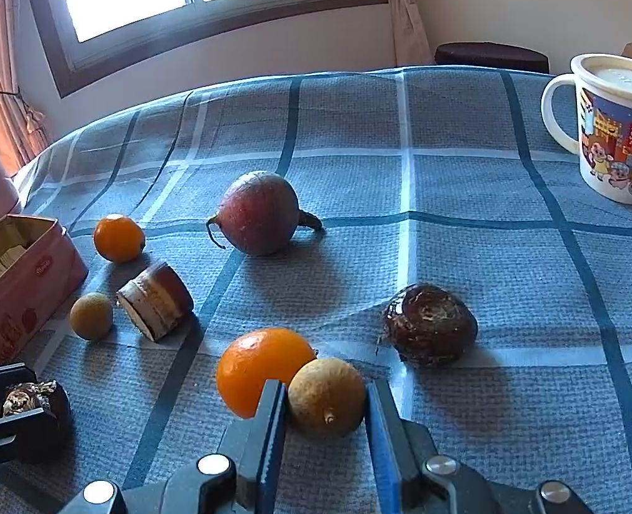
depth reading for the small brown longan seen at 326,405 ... 10.6 centimeters
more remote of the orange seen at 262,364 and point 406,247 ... point 406,247
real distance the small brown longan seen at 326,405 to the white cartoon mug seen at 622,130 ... 26.1 centimeters
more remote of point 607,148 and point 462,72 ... point 462,72
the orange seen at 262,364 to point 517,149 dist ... 28.7 centimeters
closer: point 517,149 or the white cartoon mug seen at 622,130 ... the white cartoon mug seen at 622,130
